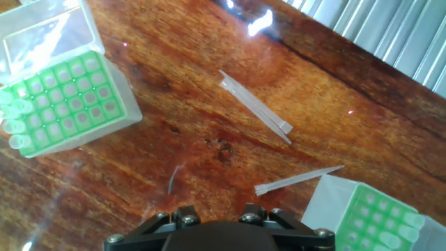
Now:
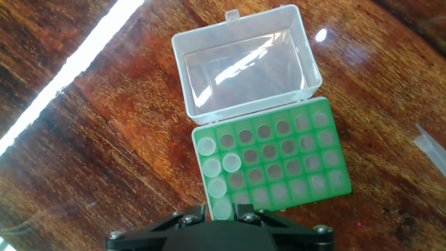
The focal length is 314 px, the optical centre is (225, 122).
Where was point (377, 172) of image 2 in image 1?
[196, 112]
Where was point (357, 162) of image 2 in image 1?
[180, 107]
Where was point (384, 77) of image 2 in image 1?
[190, 37]
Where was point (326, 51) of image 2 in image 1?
[141, 23]
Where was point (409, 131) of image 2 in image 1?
[216, 76]
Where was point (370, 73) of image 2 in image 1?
[178, 36]
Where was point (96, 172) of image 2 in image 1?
out of view
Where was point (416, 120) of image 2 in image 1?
[220, 68]
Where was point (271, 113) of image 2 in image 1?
[53, 67]
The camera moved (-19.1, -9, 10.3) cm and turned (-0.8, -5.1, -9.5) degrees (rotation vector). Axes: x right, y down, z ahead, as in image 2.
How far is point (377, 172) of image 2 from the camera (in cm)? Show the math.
Match in image 1: (196, 112)
Lens distortion: small
Without the rotation = (196, 112) rotated by (0.8, 5.1, 9.5) degrees = (226, 105)
Parallax in x = 226 - 377 = -151 px
Pixels from centre = 226 - 225 = 1 px
Depth = (focal length * move right - pixels from centre * move ahead) / parallax = (314 * (-19.1) - 1 * 10.3) / (-151) = (-5997.4 - 10.3) / (-151) = -6007.7 / (-151) = 39.8 cm
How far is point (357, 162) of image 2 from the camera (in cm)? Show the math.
Match in image 1: (180, 107)
Lens distortion: small
Without the rotation = (180, 107) rotated by (0.8, 5.1, 9.5) degrees = (212, 98)
Parallax in x = 212 - 357 = -145 px
Pixels from centre = 212 - 225 = -13 px
Depth = (focal length * move right - pixels from centre * move ahead) / parallax = (314 * (-19.1) - (-13) * 10.3) / (-145) = (-5997.4 - (-133.9)) / (-145) = -5863.5 / (-145) = 40.4 cm
